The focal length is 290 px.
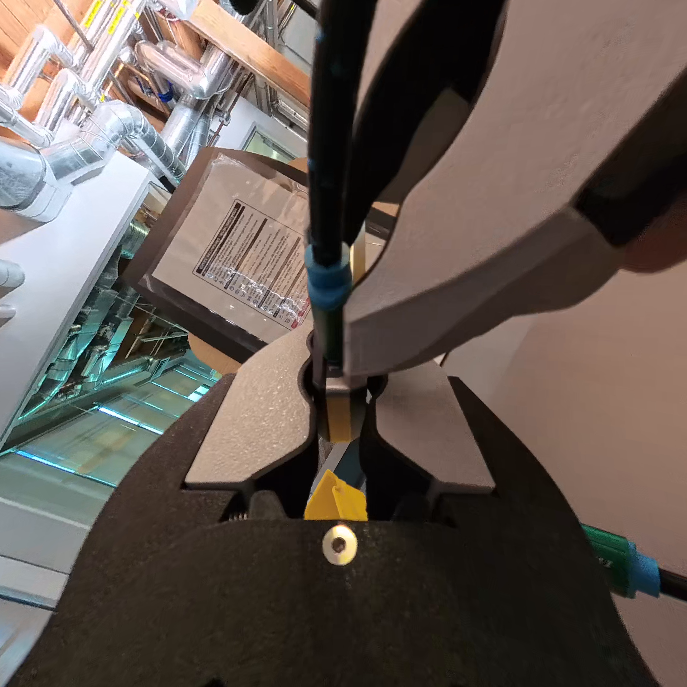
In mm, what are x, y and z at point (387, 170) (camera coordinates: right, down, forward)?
(12, -46, 76)

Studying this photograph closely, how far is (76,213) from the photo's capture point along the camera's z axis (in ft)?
7.445

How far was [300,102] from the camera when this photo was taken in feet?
8.526

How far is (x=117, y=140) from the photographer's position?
7.112ft

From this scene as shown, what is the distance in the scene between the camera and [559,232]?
3.5 centimetres

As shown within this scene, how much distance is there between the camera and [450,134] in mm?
74

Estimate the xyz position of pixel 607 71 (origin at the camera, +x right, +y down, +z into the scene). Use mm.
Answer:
(28, -29, 31)

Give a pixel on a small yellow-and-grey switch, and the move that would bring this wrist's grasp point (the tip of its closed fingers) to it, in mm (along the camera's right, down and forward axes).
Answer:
(338, 420), offset (0, 33, -52)

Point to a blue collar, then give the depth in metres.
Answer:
(327, 282), 0.060 metres

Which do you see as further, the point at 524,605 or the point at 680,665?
the point at 680,665

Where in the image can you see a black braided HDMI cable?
(327, 149)

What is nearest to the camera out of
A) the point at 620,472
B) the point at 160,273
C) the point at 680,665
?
the point at 680,665

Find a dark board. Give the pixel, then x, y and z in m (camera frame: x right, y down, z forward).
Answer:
(238,267), at (-0.153, -0.110, 0.418)

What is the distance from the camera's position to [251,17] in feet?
8.650

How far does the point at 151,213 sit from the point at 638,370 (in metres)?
4.329

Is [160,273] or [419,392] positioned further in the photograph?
[160,273]

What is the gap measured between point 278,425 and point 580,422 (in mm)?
251

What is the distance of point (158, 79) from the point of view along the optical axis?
8.934ft

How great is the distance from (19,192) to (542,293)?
3.039 m

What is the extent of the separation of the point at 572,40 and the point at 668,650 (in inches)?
9.71

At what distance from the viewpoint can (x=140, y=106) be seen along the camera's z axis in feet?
10.730
